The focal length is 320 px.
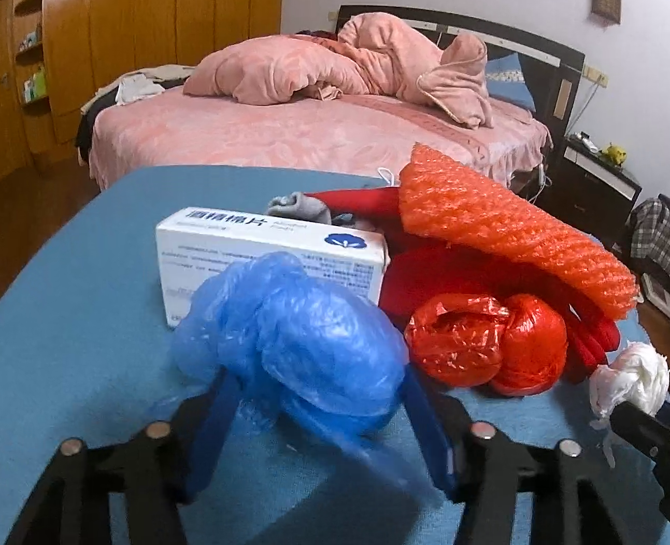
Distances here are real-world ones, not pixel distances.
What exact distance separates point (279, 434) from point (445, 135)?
2.624 ft

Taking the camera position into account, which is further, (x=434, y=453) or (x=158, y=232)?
(x=158, y=232)

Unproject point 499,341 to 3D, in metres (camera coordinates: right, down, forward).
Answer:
(0.073, 0.029, 0.126)

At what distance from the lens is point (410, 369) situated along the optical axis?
0.348 ft

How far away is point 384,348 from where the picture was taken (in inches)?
4.11

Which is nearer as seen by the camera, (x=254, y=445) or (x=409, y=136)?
(x=254, y=445)

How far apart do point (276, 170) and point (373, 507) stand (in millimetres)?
301

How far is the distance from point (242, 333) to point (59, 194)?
7.430 feet

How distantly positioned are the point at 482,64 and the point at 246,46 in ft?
2.332

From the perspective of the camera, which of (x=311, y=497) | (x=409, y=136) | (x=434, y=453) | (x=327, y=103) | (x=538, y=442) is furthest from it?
(x=327, y=103)

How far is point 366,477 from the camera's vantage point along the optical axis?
11.2 centimetres

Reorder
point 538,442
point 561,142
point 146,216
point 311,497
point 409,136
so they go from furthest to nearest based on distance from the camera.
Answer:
point 561,142, point 409,136, point 146,216, point 538,442, point 311,497

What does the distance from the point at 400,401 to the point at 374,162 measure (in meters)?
0.462

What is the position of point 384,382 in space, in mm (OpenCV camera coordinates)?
(17, 37, 101)

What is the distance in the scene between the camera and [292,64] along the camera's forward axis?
2.258 feet

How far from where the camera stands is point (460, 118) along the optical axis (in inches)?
32.26

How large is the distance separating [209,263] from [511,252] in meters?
0.131

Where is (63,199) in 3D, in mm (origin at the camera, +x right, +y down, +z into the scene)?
(-1668, -491, 1403)

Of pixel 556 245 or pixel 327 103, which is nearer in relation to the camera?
pixel 556 245

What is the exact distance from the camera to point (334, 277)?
130 millimetres

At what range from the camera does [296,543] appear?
8.8 centimetres

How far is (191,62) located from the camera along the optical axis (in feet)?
7.316

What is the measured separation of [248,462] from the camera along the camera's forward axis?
112 millimetres
